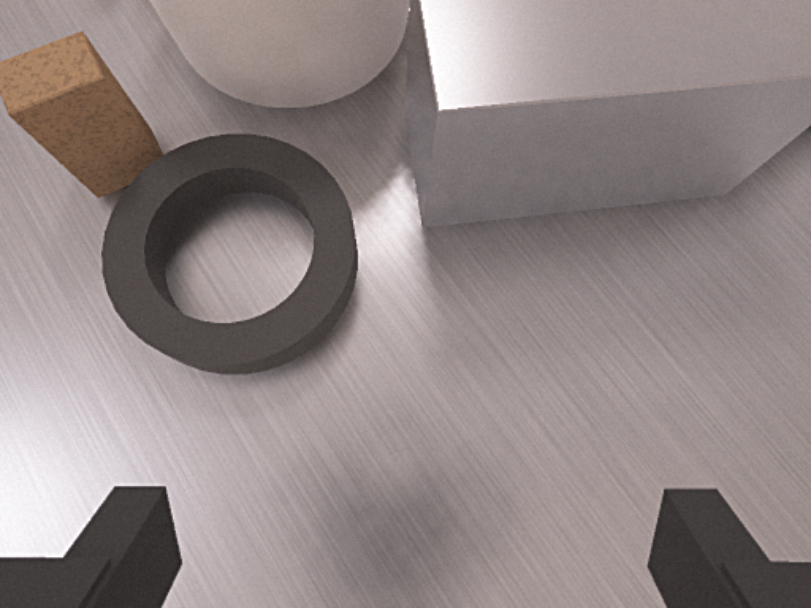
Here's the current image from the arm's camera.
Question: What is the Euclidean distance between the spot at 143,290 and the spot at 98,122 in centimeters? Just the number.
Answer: 7.5

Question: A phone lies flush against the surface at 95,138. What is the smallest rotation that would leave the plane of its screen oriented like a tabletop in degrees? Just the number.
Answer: 90

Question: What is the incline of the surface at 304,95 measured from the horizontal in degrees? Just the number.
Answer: 84

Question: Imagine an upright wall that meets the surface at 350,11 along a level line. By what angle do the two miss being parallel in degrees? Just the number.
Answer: 3

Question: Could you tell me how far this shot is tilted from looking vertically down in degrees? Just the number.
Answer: 17

